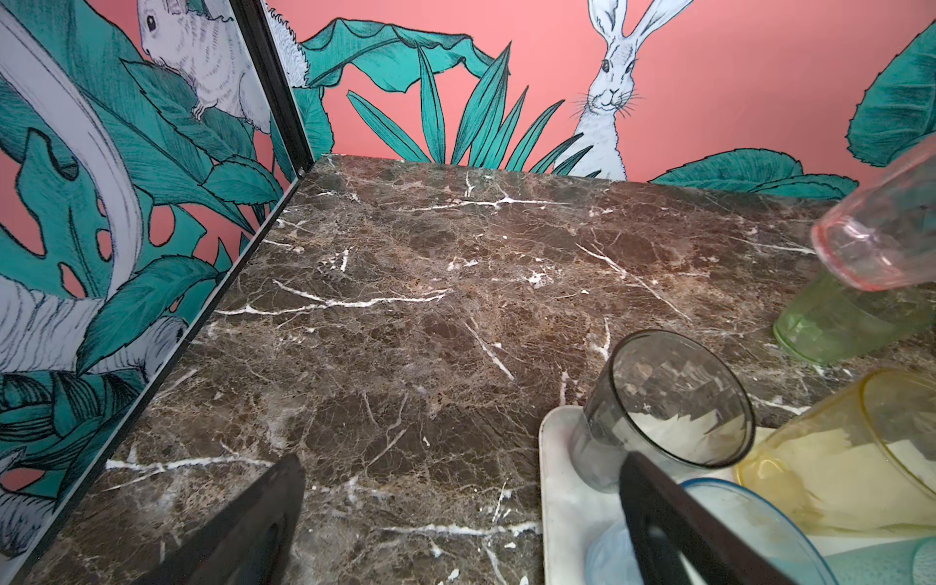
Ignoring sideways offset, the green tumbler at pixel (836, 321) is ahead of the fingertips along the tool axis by 21 cm.
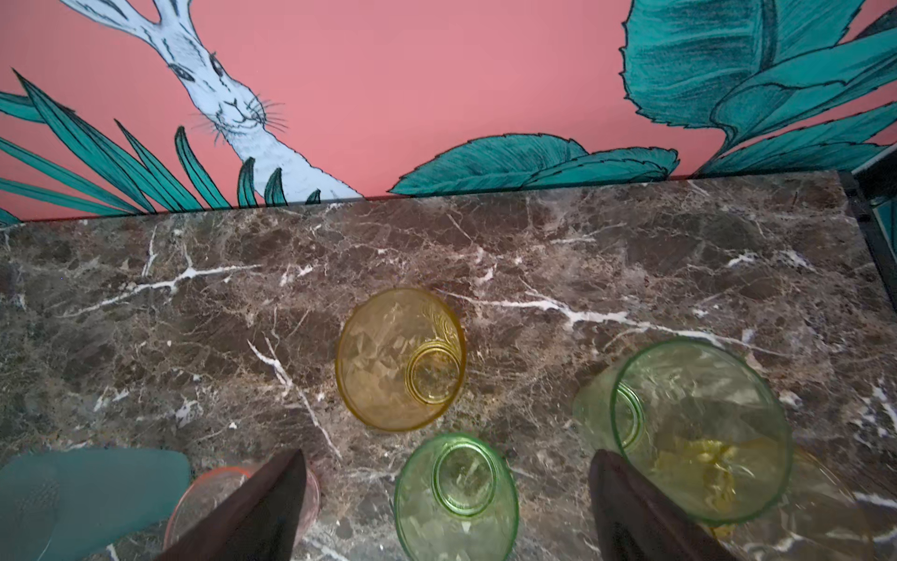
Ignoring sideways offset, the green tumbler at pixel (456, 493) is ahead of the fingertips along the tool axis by 12 cm.
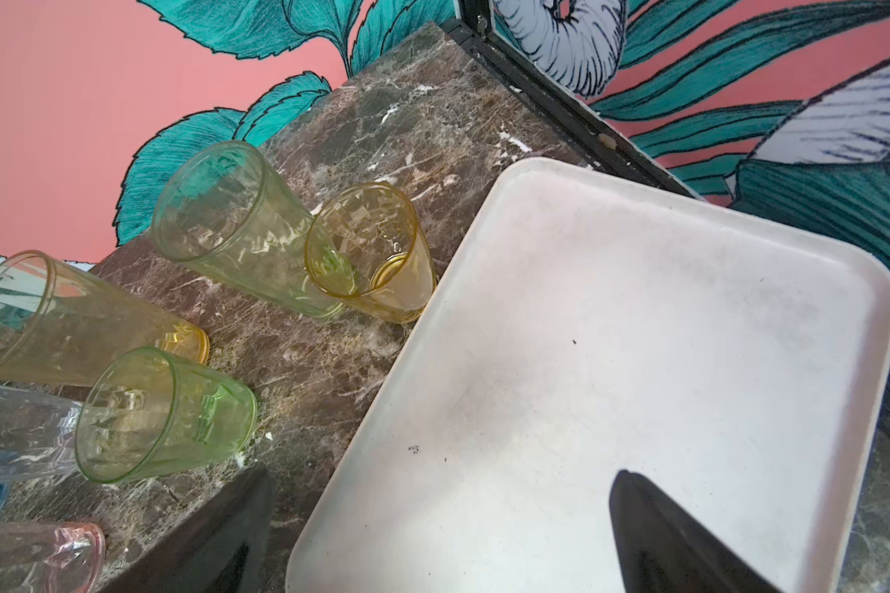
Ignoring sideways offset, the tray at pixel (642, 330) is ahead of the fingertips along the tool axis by 15 cm.
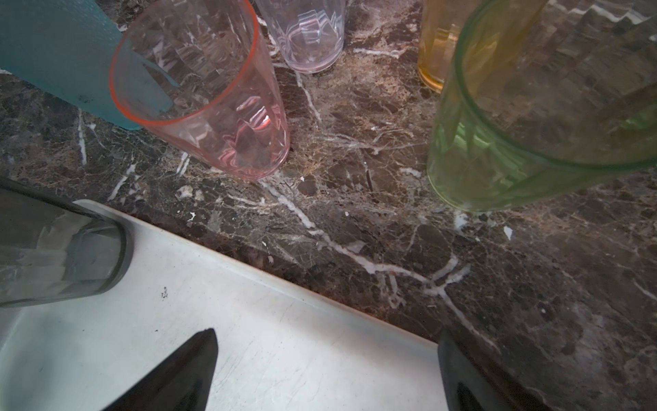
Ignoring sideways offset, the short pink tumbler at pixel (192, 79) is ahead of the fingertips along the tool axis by 12 cm.
